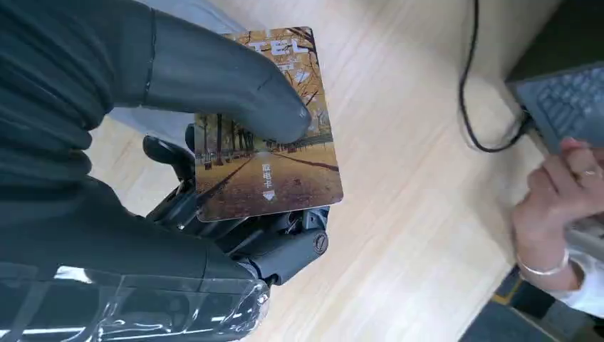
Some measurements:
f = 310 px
quick q: the spot at pixel x=513, y=39 under 6 in from the cam? Yes or no?
no
Need to know the nearer one: the spot at pixel x=355, y=172 or the spot at pixel x=470, y=216.
spot at pixel x=355, y=172
Tell me the distance from the camera to the spot at pixel x=362, y=211. Use inches. A rough figure will do. Number only.
12
Could you estimate how far the spot at pixel x=372, y=40 is from the camera, in inches? A rough figure will do. Number only.
10
Check whether the distance from the camera to the spot at pixel x=439, y=154 is below 6 in. Yes or no?
no
Estimate the true distance between the spot at pixel x=362, y=211 and the spot at pixel x=358, y=159. Use inches. A rough figure will do. Number only.
2
Distance of the spot at pixel x=358, y=159 from the lens, in inches? A rough figure will do. Number only.
11
